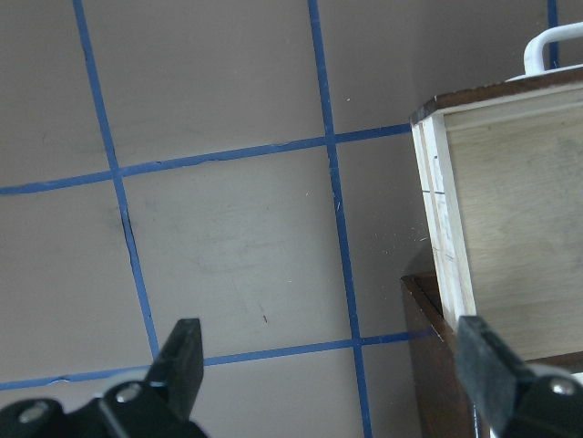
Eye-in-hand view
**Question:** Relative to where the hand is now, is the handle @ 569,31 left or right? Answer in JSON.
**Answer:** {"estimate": "right"}

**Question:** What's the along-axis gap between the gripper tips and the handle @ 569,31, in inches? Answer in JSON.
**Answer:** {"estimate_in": 6.8}

